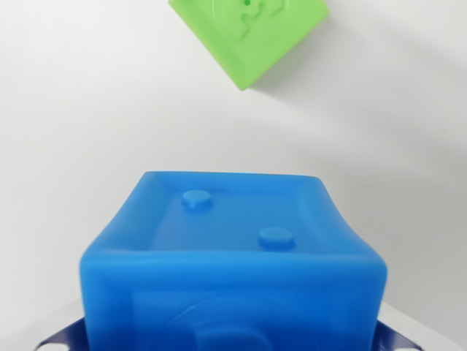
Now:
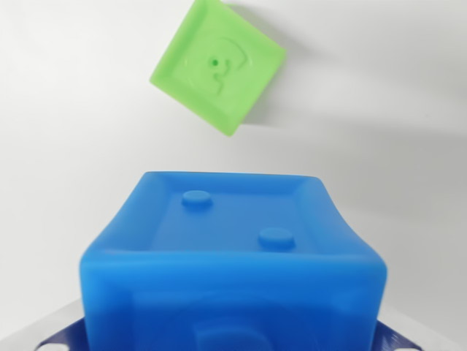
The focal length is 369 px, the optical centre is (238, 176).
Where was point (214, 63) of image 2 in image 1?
[246, 2]
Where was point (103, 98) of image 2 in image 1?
[106, 19]
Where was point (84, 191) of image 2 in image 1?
[58, 121]
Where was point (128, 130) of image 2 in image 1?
[125, 63]
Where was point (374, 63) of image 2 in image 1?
[407, 60]
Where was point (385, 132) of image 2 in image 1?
[399, 137]
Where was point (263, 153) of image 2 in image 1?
[266, 127]
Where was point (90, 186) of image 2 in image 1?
[66, 116]
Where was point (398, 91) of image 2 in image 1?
[424, 95]
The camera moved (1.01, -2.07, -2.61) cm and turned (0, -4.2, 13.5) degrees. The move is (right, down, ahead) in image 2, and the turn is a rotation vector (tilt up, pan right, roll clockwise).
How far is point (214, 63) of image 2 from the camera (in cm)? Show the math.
Match in image 1: (246, 2)
Lens distortion: small
Corrected for the turn = (246, 2) rotated by (0, 4.2, -13.5) degrees = (232, 2)
Parallax in y = 2 - 63 = -61 px
Pixels from centre = 2 - 176 = -174 px
Depth = (focal length * move down - pixels from centre * move ahead) / parallax = (369 * (-2.07) - (-174) * (-2.61)) / (-61) = (-763.83 - 454.14) / (-61) = -1217.97 / (-61) = 20.0 cm
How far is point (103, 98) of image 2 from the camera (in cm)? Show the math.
Match in image 1: (106, 19)
Lens distortion: small
Corrected for the turn = (106, 19) rotated by (0, 4.2, -13.5) degrees = (104, 54)
Parallax in y = 54 - 98 = -44 px
Pixels from centre = 54 - 176 = -122 px
Depth = (focal length * move down - pixels from centre * move ahead) / parallax = (369 * (-2.07) - (-122) * (-2.61)) / (-44) = (-763.83 - 318.42) / (-44) = -1082.25 / (-44) = 24.6 cm
